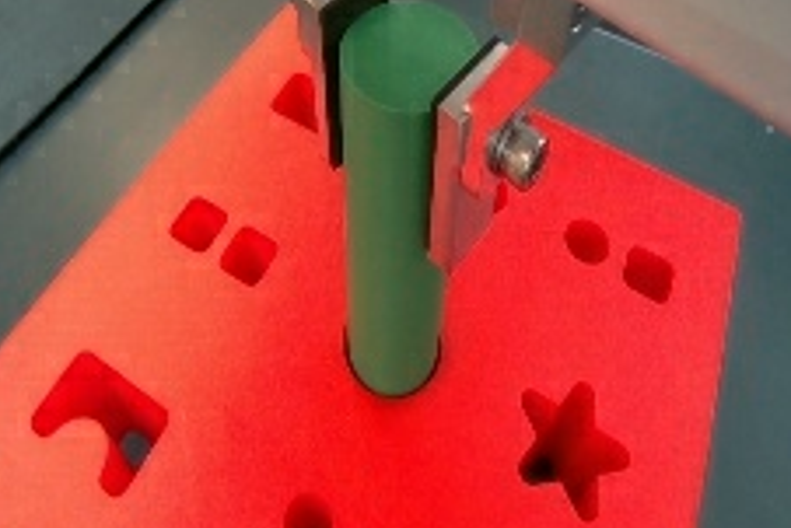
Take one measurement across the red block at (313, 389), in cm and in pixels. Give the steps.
Actual size ≈ 24.2 cm
Endpoints: (5, 343), (704, 449)
Apparent size = √((704 − 5)² + (449 − 343)²) = 707 px
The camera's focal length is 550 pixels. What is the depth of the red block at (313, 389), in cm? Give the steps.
Distance from the camera = focal length × actual size / apparent size = 550 × 24.2 / 707 = 18.8 cm
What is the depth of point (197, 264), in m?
0.21
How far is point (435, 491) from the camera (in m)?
0.17
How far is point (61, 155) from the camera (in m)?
0.30
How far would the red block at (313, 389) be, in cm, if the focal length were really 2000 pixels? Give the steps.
Distance from the camera = focal length × actual size / apparent size = 2000 × 24.2 / 707 = 68.5 cm
